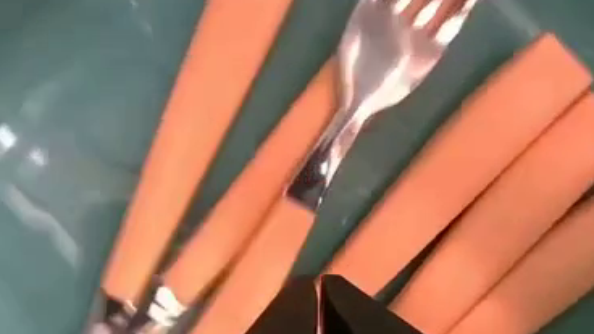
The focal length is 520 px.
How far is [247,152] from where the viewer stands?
0.131 m

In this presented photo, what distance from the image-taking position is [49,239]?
0.434 feet

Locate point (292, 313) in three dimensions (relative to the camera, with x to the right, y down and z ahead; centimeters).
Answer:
(-0.1, 2.4, 8.4)

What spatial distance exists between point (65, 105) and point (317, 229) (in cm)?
7.1

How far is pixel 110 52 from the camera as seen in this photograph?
0.439 ft

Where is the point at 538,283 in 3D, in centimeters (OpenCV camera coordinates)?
(6.4, 3.1, 14.0)

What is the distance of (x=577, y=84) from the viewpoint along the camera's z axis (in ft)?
0.453

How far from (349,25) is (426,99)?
2.9 centimetres

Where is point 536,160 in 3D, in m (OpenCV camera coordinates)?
(0.061, -0.001, 0.137)

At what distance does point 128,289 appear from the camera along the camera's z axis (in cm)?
12.4

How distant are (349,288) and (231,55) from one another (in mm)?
61

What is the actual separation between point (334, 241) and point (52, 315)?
0.076 m

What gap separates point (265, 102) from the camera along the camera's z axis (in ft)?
0.434

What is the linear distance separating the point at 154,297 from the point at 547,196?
103 mm

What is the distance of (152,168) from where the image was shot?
0.124m

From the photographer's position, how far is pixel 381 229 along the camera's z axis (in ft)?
0.433

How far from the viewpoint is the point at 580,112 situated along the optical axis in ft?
0.450
